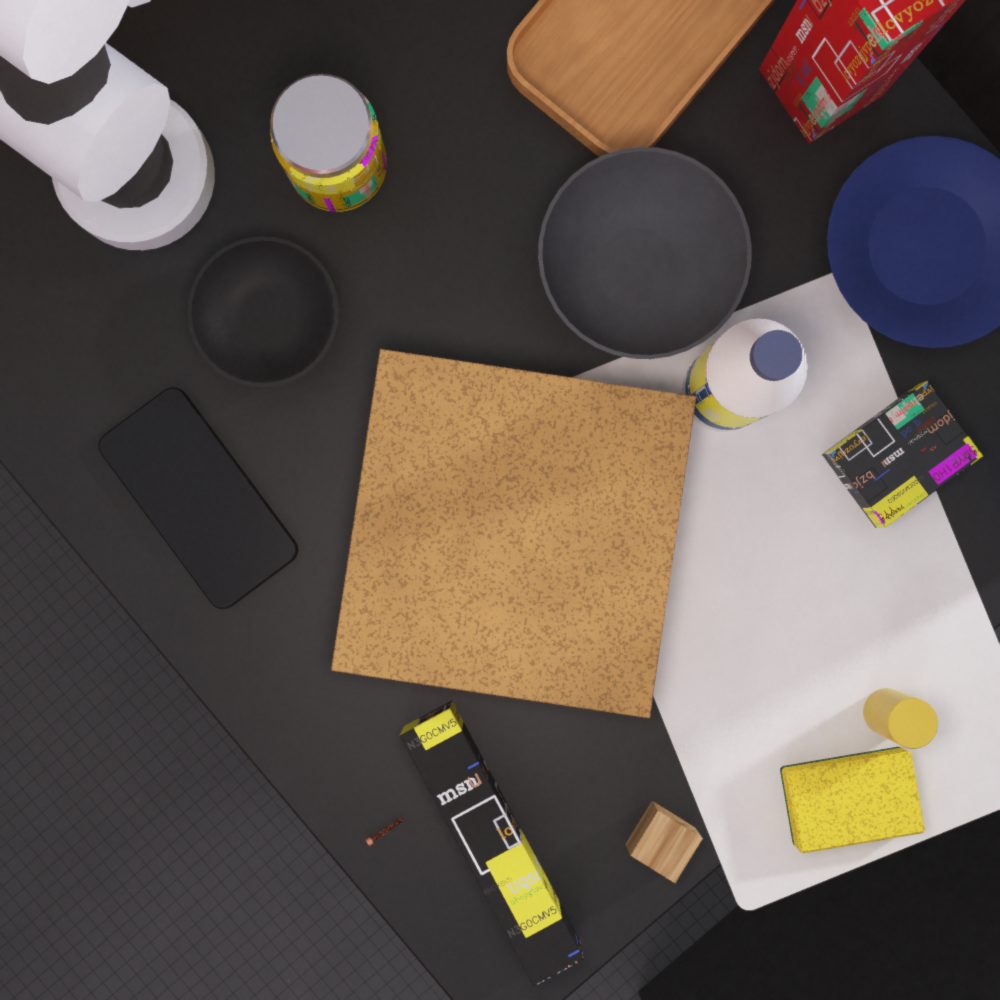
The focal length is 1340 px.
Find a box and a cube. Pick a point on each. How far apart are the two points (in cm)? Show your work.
Box: at (902, 455), depth: about 97.9 cm
Cube: at (663, 842), depth: about 96.1 cm
Offset across the image: about 33.0 cm
Depth offset = 97.9 - 96.1 = 1.8 cm
Distance = sqrt(offset across the image^2 + depth offset^2) = sqrt(33.0^2 + 1.8^2) = 33.0 cm
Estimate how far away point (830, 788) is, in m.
0.97
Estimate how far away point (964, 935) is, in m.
1.35
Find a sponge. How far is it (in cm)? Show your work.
Pixel: (852, 799)
Opposite edges: (787, 810), (917, 788)
Size in pixels = sqrt((917 - 787)^2 + (810 - 788)^2) = 132 px
Physical size: about 9.6 cm
Depth = focal length * physical size / size in pixels = 1340 * 9.6 / 132 = 97.5 cm
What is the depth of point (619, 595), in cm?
93.2
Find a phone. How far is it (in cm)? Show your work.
Pixel: (198, 498)
Opposite edges: (135, 412), (261, 583)
Size in pixels = sqrt((261 - 135)^2 + (583 - 412)^2) = 212 px
Physical size: about 15.9 cm
Depth = focal length * physical size / size in pixels = 1340 * 15.9 / 212 = 100.5 cm
